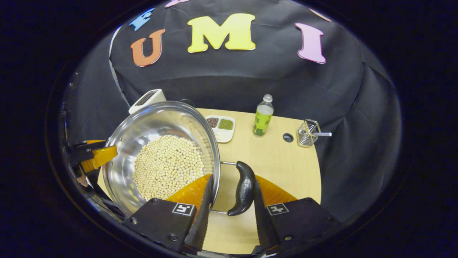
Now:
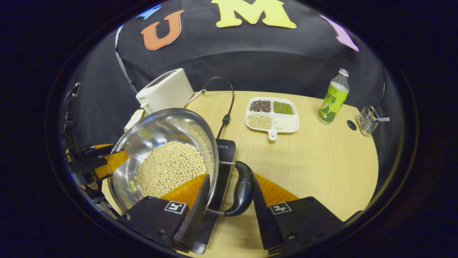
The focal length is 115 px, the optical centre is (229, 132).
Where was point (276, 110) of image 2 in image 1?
[220, 126]
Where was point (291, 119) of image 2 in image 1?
[228, 133]
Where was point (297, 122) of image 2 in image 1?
[232, 135]
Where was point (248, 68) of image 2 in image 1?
[210, 90]
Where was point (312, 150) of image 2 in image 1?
[237, 156]
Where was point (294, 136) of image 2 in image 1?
[226, 145]
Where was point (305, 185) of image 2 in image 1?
[226, 178]
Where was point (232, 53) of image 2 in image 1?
[198, 77]
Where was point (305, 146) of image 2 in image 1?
[233, 152]
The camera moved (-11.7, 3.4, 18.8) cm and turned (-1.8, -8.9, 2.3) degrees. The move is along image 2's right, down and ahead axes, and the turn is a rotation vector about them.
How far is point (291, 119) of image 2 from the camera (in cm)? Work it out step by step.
In image 1: (228, 133)
Lens distortion: too large to triangulate
Depth by eye ≈ 31.4 cm
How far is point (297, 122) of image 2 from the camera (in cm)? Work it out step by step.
In image 1: (232, 135)
Lens distortion: too large to triangulate
Depth by eye ≈ 30.2 cm
